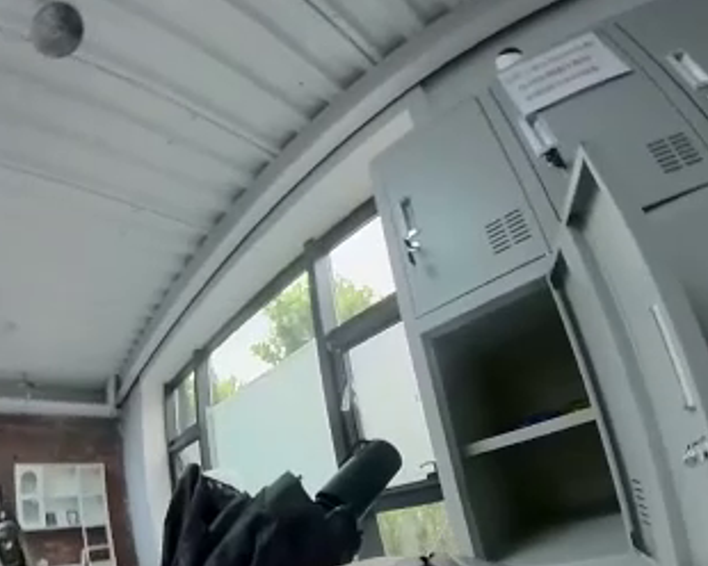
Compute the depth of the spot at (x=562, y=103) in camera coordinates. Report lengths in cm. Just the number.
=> 52.1
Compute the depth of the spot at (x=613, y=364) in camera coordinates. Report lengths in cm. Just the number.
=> 31.3
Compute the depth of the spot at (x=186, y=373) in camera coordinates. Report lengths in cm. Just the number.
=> 338.7
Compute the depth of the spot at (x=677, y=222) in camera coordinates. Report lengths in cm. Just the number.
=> 34.4
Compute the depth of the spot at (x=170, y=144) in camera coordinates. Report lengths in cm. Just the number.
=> 183.0
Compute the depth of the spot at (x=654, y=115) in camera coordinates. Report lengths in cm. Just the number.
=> 40.5
